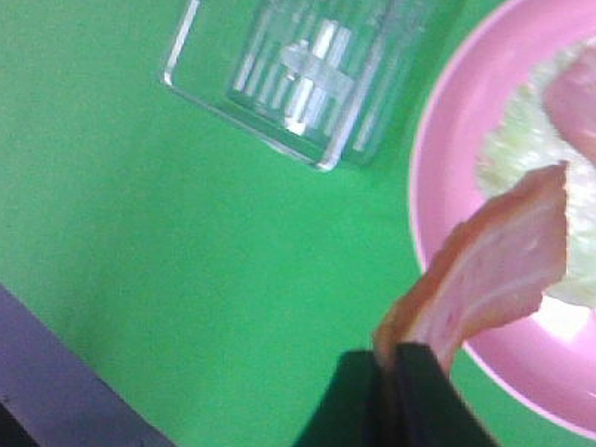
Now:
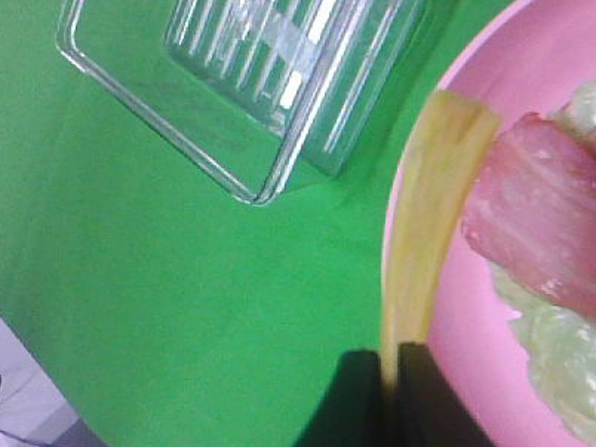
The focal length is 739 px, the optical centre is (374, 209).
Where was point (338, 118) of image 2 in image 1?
[367, 126]
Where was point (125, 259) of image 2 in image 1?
[187, 262]
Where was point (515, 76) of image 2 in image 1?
[491, 71]
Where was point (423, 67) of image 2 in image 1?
[425, 82]
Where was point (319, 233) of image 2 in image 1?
[352, 210]
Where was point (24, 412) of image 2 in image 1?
out of view
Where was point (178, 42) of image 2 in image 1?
[238, 89]
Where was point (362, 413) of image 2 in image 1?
on the gripper
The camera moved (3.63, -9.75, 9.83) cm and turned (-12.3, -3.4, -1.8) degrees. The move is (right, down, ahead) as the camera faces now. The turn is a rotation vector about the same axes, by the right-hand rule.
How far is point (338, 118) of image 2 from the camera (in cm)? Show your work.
In image 1: (367, 126)
Lens distortion: small
Without the rotation = (367, 126) rotated by (12.3, 3.4, 1.8) degrees = (417, -41)
Parallax in y = -41 − 118 = -159 px
Pixels from centre = -41 − 209 = -250 px
Depth = (focal length × move down − pixels from centre × move ahead) ÷ parallax = (739 × (-9.75) − (-250) × 9.83) ÷ (-159) = (-7205.25 − (-2457.5)) ÷ (-159) = -4747.75 ÷ (-159) = 29.9 cm
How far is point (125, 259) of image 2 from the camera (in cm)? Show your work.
In image 1: (187, 262)
Lens distortion: small
Without the rotation = (187, 262) rotated by (12.3, 3.4, 1.8) degrees = (233, 98)
Parallax in y = 98 − 259 = -161 px
Pixels from centre = 98 − 209 = -111 px
Depth = (focal length × move down − pixels from centre × move ahead) ÷ parallax = (739 × (-9.75) − (-111) × 9.83) ÷ (-161) = (-7205.25 − (-1091.13)) ÷ (-161) = -6114.12 ÷ (-161) = 38.0 cm
